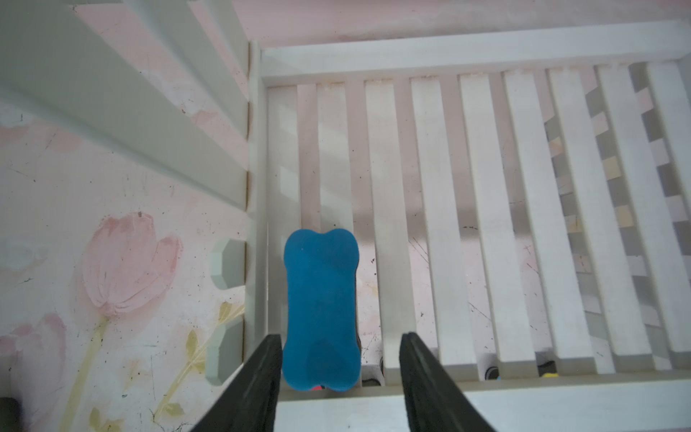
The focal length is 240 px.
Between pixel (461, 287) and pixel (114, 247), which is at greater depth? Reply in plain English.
The farther one is pixel (114, 247).
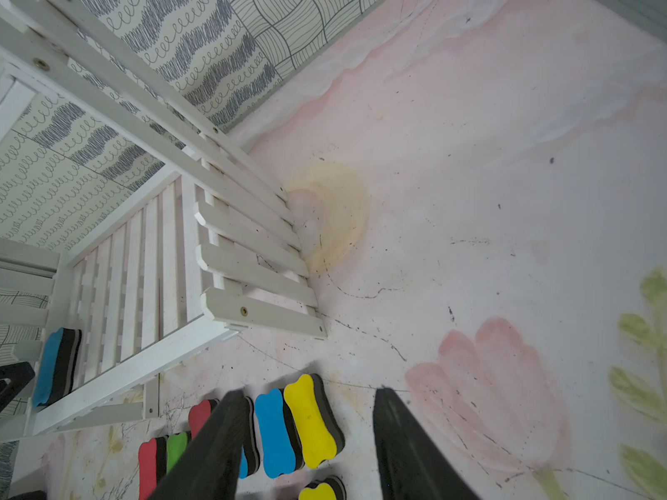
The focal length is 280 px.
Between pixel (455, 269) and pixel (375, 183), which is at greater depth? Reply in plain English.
The farther one is pixel (375, 183).
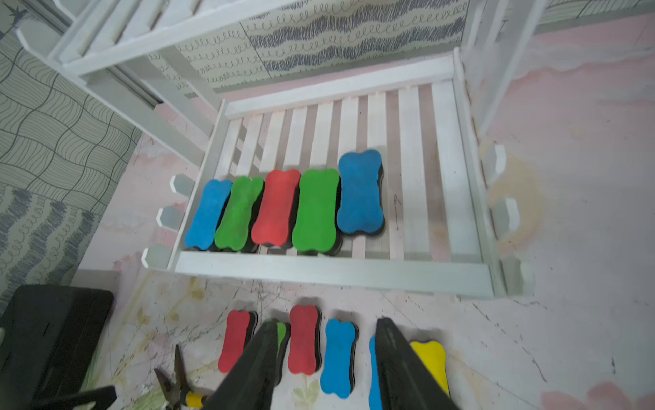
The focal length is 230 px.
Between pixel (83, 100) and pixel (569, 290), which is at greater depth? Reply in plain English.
The farther one is pixel (83, 100).
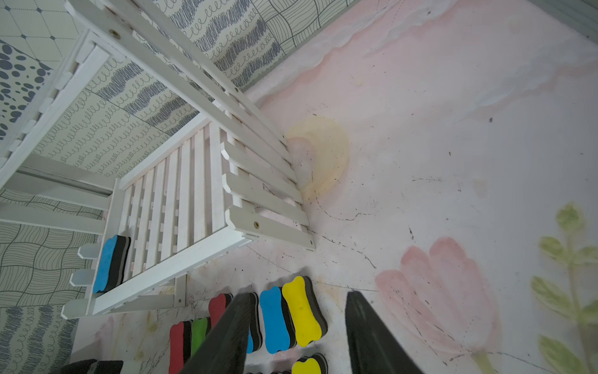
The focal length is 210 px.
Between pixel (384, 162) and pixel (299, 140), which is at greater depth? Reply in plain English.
The farther one is pixel (299, 140).
